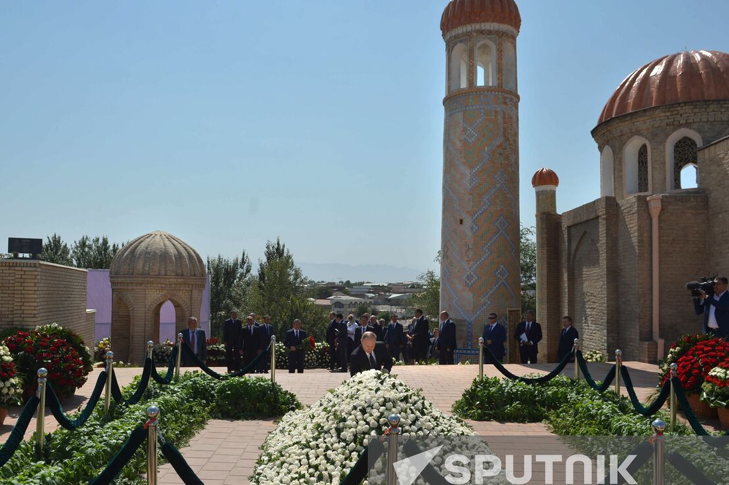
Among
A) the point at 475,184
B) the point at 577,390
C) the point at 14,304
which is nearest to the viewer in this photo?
the point at 577,390

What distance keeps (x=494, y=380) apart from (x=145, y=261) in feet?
52.7

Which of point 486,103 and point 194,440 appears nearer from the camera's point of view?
point 194,440

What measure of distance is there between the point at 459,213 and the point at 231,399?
12.0 meters

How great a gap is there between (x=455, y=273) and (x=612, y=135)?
18.4ft

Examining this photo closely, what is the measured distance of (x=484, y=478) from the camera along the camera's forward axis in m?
5.49

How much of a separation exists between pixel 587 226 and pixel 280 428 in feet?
41.7

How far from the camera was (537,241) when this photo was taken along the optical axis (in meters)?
19.6

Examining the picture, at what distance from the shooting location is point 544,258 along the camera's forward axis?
1924 cm

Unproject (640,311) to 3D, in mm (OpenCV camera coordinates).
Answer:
(6019, 1518, 14523)

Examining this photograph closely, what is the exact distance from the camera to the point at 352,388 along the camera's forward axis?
6.59 metres

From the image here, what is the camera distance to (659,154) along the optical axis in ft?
53.5

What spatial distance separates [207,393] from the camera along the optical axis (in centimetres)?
895

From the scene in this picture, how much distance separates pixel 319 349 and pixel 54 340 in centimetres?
984

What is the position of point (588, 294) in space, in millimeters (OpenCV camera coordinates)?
(5784, 1353, 17170)

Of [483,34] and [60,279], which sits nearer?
[60,279]

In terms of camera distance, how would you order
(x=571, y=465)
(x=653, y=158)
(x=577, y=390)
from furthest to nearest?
(x=653, y=158) → (x=577, y=390) → (x=571, y=465)

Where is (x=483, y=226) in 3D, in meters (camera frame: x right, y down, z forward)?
(3.46, -0.44, 19.24)

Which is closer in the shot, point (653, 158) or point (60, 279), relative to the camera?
point (60, 279)

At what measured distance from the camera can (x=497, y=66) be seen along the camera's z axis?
19868 millimetres

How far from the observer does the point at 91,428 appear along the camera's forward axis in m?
6.02

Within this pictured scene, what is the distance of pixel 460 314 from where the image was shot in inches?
755

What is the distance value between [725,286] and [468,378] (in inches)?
177
